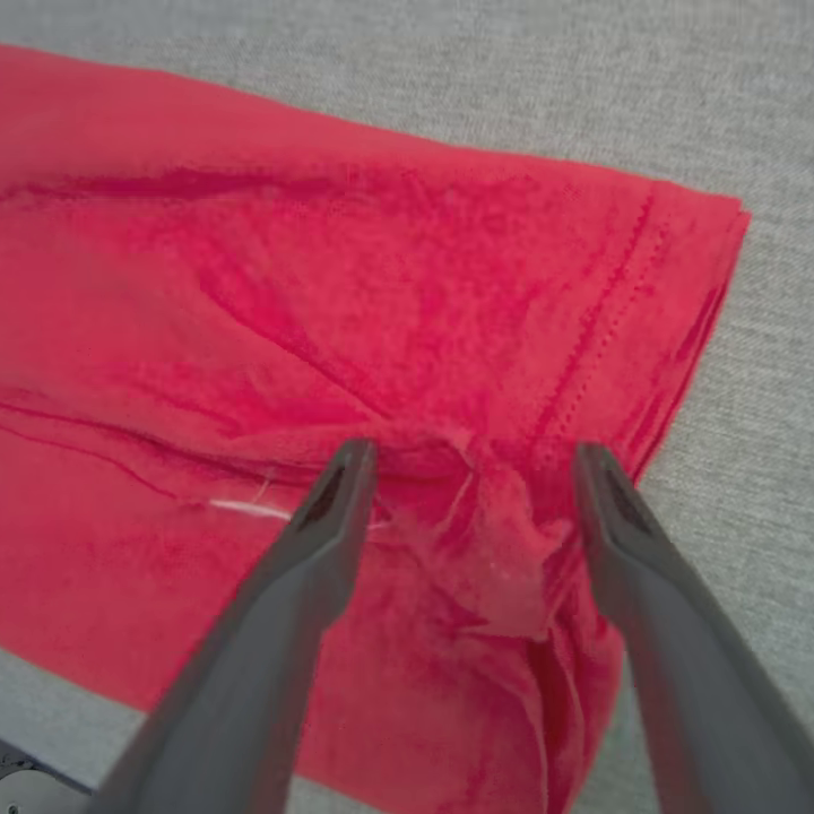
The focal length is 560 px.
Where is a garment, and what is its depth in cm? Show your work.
Pixel: (119, 278)
Edge pixels: (113, 697), (243, 94)
Size in the image = √((243 - 113)² + (697 - 94)²) = 617 px
Physical size ≈ 15.0 cm
Depth = focal length × physical size / size in the image = 560 × 15.0 / 617 = 13.6 cm
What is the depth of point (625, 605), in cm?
8.0
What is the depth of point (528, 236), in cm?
11.9
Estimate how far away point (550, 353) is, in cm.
11.5
